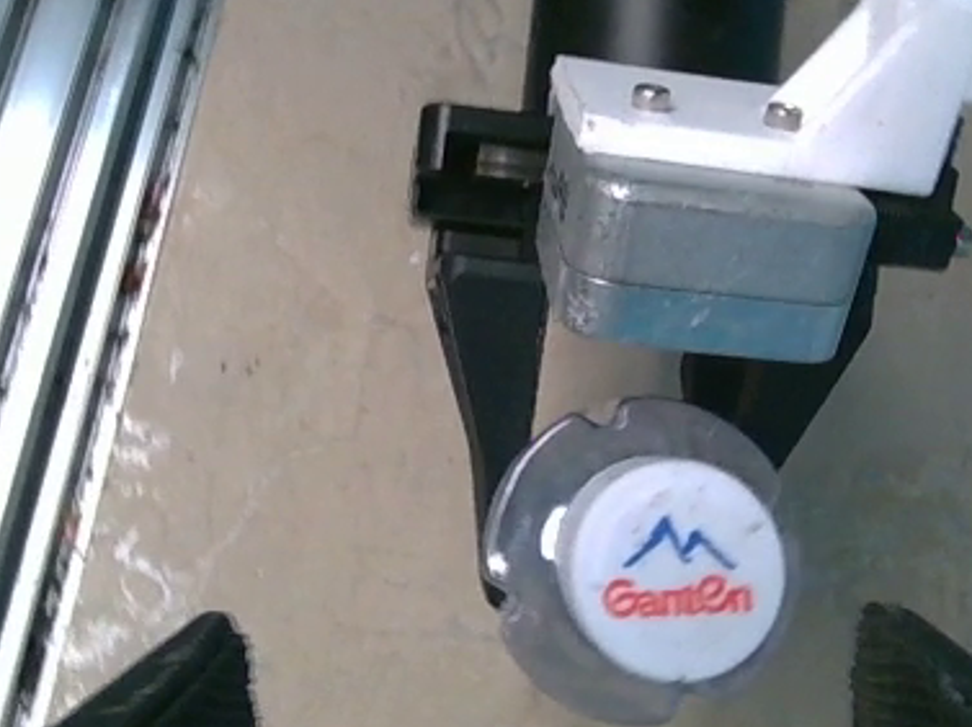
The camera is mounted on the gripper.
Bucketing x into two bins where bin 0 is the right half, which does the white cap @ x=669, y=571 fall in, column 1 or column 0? Column 0
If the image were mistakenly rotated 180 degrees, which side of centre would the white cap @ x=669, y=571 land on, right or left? Left
